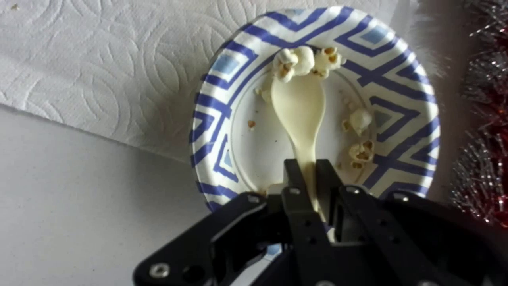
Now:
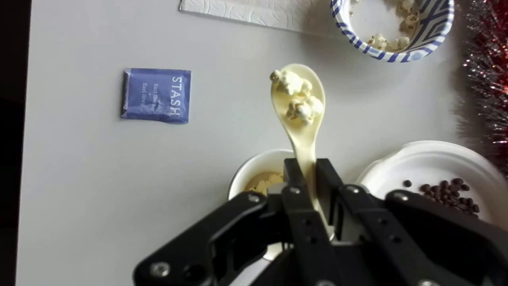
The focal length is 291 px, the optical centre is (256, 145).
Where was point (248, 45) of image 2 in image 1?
[14, 162]
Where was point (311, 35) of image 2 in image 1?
[165, 156]
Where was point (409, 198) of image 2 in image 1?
on the gripper
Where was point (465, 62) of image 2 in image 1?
hidden
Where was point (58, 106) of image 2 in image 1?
out of view
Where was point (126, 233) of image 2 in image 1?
out of view
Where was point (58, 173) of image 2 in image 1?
out of view
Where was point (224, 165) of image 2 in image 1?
out of view
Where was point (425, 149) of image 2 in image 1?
out of view
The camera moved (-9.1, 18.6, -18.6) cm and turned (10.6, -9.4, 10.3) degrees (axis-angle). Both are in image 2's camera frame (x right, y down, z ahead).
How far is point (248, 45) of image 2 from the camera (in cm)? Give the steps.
In image 1: (14, 162)
Lens distortion: small
With the camera's turn undone = (14, 162) rotated by (-10.6, 9.4, -10.3) degrees = (89, 249)
Shift in y = 249 - 45 = 204 px
Pixels from centre = 249 - 145 = 104 px
Depth = (focal length * move down - pixels from centre * move ahead) / shift = (291 * 18.6 - 104 * (-18.6)) / 204 = (5412.6 - (-1934.4)) / 204 = 7347 / 204 = 36.0 cm
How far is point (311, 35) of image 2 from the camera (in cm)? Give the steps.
In image 1: (165, 156)
Lens distortion: small
With the camera's turn undone = (165, 156) rotated by (-10.6, 9.4, -10.3) degrees = (222, 221)
Shift in y = 221 - 35 = 186 px
Pixels from centre = 221 - 145 = 76 px
Depth = (focal length * move down - pixels from centre * move ahead) / shift = (291 * 18.6 - 76 * (-18.6)) / 186 = (5412.6 - (-1413.6)) / 186 = 6826.2 / 186 = 36.7 cm
